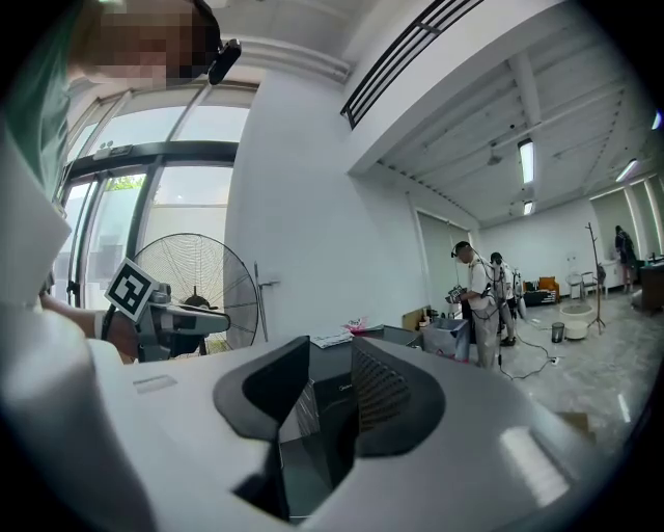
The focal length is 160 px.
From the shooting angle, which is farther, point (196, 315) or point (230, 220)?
point (230, 220)

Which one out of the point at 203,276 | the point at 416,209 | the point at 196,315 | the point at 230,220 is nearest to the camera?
the point at 196,315

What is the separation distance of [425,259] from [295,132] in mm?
2204

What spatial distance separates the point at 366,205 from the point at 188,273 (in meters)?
1.682

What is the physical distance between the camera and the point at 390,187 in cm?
190.8

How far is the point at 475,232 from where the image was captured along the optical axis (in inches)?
137.65

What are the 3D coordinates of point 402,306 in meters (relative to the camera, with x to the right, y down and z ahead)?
(0.780, 0.499, 1.614)

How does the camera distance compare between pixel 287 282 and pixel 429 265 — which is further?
pixel 429 265

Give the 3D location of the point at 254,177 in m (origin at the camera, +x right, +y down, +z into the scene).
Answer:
(-0.625, -0.681, 1.114)

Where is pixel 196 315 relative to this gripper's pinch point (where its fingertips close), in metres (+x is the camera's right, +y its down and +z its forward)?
(-0.177, 0.021, 0.062)

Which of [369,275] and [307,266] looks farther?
[369,275]

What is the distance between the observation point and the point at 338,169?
1.534 m

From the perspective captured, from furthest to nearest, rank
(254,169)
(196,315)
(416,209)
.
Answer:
(416,209), (254,169), (196,315)

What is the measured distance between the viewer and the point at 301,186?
1294 mm

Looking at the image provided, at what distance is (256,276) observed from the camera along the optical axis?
99.9 cm

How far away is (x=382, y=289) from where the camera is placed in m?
1.512

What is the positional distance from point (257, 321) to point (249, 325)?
7.6 centimetres

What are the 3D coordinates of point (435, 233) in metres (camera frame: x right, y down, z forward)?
(1.925, -0.513, 2.582)

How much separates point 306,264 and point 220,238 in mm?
776

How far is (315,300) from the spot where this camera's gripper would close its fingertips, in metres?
1.112

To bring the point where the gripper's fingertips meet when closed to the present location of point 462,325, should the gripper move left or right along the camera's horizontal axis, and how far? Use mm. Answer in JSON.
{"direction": "right", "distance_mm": 1354}

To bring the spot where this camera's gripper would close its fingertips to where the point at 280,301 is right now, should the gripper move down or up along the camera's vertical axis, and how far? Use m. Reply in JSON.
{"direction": "down", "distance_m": 0.237}

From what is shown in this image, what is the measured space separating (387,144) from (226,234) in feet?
5.041

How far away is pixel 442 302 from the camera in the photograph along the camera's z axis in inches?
91.94

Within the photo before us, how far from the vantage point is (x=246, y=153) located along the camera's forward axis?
110.5 cm

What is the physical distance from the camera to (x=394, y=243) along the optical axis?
1.728m

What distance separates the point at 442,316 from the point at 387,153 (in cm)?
261.1
